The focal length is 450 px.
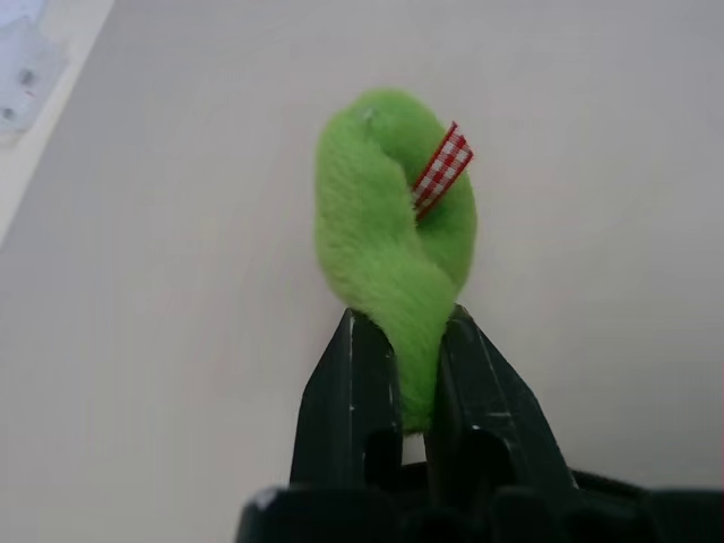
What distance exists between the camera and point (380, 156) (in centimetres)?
8.2

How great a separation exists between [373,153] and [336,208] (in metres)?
0.012

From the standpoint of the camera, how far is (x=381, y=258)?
0.254ft

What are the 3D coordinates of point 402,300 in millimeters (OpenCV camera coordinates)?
(7, 4, 73)

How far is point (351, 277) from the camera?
0.078 meters

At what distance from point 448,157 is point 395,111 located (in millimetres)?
14

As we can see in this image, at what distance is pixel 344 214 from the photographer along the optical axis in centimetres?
8.1

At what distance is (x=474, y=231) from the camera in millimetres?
99

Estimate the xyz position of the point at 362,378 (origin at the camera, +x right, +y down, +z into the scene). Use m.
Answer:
(0.000, 0.015, 0.066)

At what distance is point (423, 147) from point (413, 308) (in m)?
0.034

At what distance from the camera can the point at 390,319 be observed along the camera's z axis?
0.073 meters

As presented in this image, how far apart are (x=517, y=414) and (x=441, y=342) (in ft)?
0.052

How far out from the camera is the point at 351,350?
7.1cm

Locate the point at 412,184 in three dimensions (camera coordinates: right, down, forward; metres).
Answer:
(0.010, -0.018, 0.088)

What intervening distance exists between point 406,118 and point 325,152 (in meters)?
0.017

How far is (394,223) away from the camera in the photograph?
0.080 meters

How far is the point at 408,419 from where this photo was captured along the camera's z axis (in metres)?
0.070
